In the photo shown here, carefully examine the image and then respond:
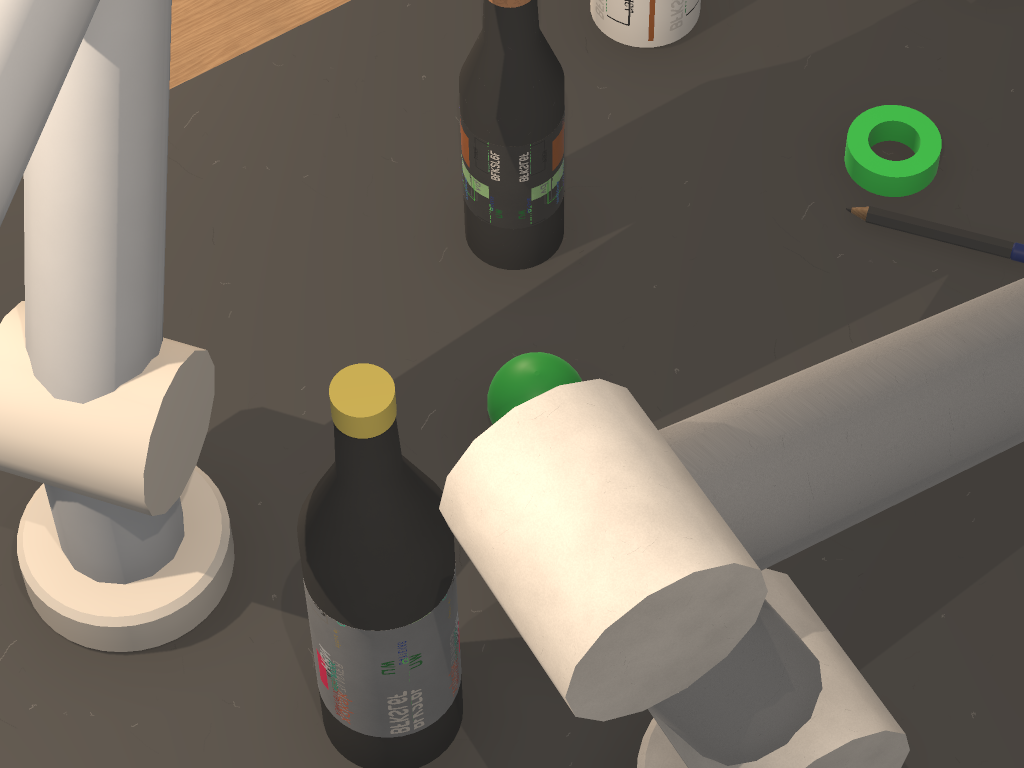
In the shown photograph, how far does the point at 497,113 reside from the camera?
5.231 ft

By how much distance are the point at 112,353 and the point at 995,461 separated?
525mm

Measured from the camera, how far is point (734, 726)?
1320mm

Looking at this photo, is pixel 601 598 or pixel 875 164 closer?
pixel 601 598

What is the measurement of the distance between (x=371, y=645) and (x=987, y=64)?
2.074ft

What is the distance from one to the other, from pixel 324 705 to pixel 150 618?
11.1 centimetres

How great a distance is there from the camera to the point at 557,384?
5.231 feet

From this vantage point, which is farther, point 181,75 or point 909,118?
point 181,75

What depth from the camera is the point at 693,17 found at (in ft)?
5.914

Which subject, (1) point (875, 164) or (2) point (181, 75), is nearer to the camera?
(1) point (875, 164)

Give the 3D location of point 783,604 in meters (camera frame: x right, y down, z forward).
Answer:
(0.135, 0.109, 1.412)

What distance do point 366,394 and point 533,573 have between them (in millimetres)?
165

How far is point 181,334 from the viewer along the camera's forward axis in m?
1.684

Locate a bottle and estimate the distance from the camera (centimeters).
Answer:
(380, 588), 136.3 centimeters

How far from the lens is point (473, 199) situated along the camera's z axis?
1671mm

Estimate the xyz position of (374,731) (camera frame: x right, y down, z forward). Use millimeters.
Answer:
(-71, 180, 1479)

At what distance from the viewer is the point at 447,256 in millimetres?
1715

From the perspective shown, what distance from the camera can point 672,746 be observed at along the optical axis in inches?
58.42
